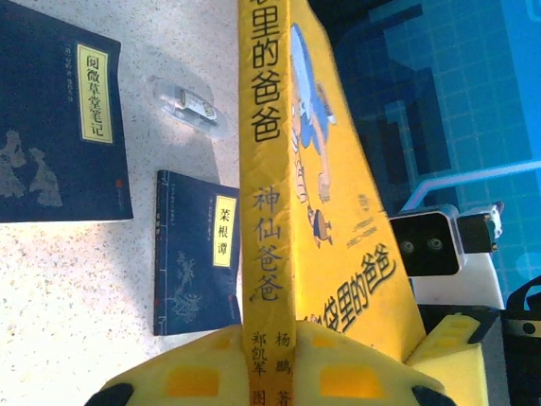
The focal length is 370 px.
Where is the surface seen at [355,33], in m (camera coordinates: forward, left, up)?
(0.674, -0.154, 0.308)

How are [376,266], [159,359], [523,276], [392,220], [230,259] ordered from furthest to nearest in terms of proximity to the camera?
[523,276] > [230,259] > [392,220] > [376,266] > [159,359]

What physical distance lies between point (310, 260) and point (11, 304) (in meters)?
0.26

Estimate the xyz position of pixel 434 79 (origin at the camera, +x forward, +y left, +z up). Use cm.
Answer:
(61.7, -27.3, 20.6)

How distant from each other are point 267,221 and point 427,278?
192mm

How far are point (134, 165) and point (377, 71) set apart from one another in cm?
46.8

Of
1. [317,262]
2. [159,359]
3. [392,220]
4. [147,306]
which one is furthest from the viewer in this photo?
[147,306]

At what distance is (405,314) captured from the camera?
0.18 meters

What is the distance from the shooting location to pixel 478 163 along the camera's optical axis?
592 millimetres

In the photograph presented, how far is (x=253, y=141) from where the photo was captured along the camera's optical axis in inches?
3.00

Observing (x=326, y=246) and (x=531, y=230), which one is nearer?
(x=326, y=246)

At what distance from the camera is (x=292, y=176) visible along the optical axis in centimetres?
7.7

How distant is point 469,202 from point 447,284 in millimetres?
433

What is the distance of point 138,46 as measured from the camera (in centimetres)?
43.8

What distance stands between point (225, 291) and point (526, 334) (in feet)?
1.12

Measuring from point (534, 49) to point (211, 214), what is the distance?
531mm

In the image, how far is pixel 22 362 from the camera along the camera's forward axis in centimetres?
26.6

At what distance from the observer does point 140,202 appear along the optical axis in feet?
1.30

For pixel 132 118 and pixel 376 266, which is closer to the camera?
pixel 376 266

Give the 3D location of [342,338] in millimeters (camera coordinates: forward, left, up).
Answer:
(80, -16, -30)

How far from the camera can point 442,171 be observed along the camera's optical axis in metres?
0.62

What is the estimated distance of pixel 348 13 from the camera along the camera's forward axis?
2.223ft

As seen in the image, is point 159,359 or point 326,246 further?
point 326,246
